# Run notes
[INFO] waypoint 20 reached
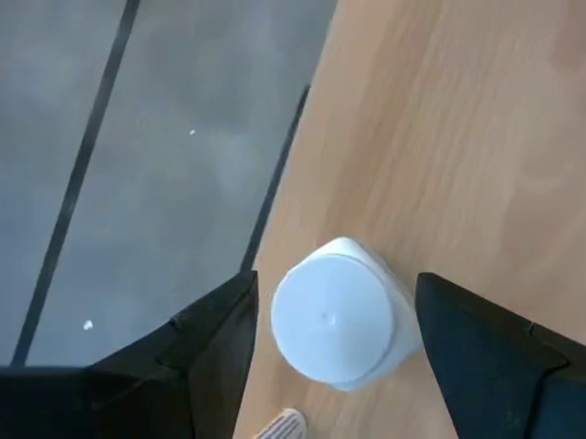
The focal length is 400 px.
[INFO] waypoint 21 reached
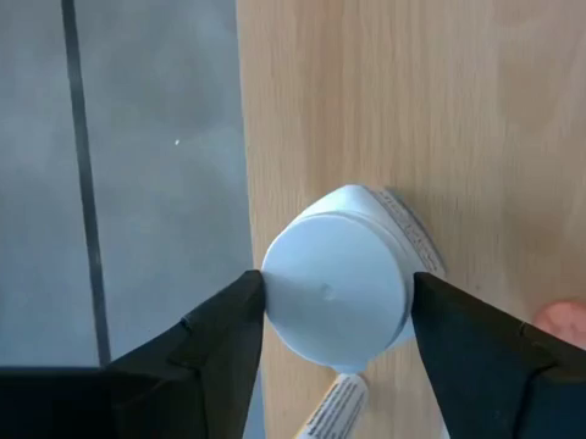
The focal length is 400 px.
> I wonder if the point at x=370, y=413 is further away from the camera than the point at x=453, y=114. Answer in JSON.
{"value": true}
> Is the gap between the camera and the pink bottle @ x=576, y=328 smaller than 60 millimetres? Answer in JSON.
{"value": false}
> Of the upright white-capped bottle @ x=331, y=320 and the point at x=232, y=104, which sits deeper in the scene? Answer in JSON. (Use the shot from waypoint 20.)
{"value": "point at x=232, y=104"}
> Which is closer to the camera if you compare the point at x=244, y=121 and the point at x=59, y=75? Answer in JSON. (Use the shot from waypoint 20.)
{"value": "point at x=244, y=121"}
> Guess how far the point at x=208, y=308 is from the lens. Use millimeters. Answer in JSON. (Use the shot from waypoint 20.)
{"value_mm": 82}
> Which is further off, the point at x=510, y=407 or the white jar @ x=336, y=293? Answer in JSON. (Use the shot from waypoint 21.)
{"value": "white jar @ x=336, y=293"}
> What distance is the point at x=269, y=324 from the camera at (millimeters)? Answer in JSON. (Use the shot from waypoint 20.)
{"value_mm": 213}
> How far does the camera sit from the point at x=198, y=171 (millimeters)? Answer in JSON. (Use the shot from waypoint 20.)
{"value_mm": 1441}
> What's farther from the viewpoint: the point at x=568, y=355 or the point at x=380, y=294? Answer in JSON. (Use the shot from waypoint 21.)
{"value": "point at x=380, y=294"}
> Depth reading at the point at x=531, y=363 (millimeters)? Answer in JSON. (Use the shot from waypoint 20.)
{"value_mm": 59}
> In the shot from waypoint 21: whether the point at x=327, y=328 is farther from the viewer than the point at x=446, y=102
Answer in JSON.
{"value": false}
